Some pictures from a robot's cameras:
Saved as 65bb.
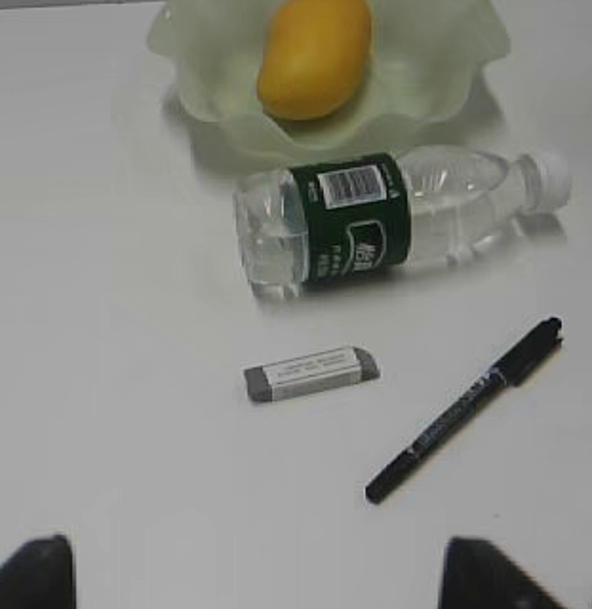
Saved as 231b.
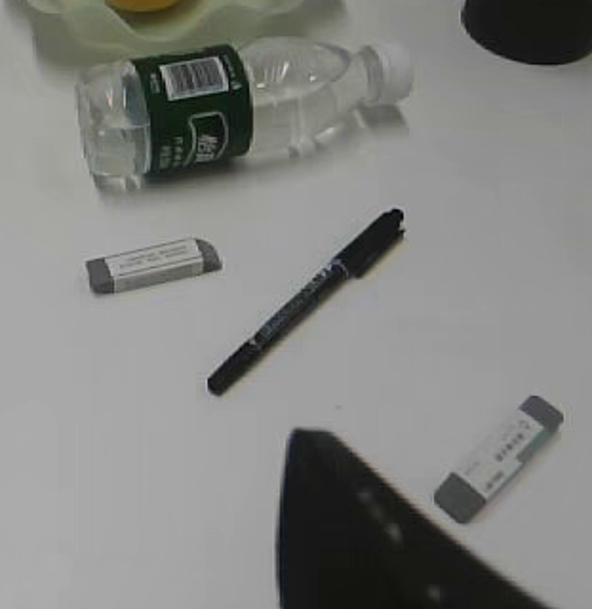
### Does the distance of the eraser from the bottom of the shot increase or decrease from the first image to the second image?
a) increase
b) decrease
a)

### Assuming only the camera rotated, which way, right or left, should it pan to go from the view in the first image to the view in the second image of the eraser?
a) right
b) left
a)

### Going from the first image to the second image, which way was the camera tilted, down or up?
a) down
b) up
a)

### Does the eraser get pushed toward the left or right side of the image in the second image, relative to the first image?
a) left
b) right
a)

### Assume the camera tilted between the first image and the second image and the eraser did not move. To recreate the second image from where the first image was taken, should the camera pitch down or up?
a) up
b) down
b)

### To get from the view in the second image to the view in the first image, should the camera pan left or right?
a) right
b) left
b)

